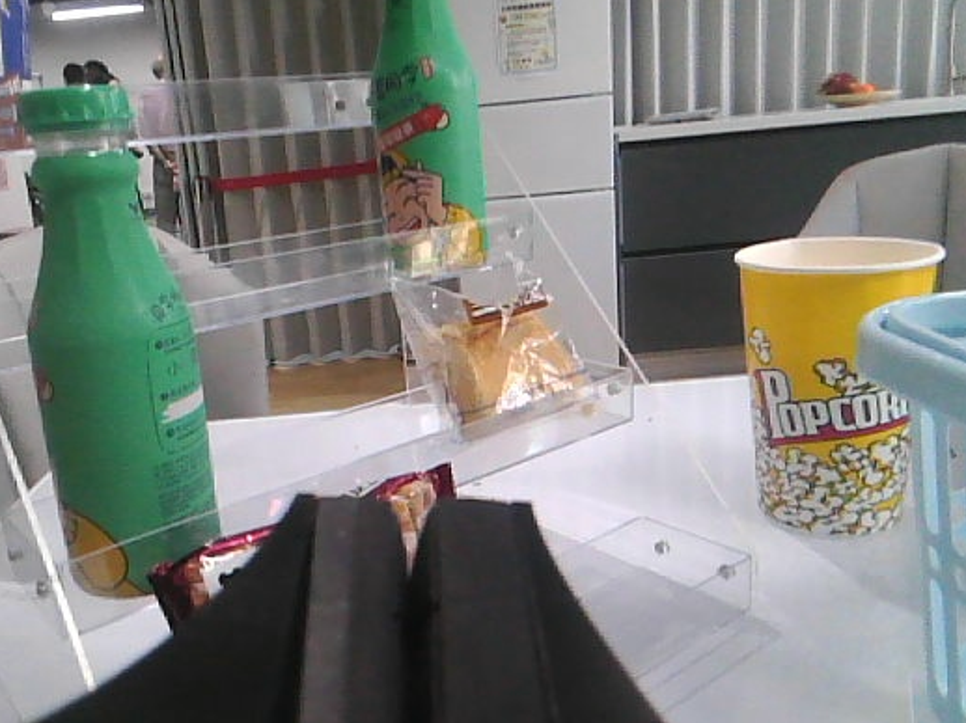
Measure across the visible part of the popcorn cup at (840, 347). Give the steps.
Actual span: about 20.3 cm
Endpoints: (840, 237), (840, 537)
Apparent span = 537 - 237 = 300 px
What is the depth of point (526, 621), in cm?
8.8
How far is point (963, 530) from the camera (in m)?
0.35
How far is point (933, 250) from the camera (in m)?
0.57
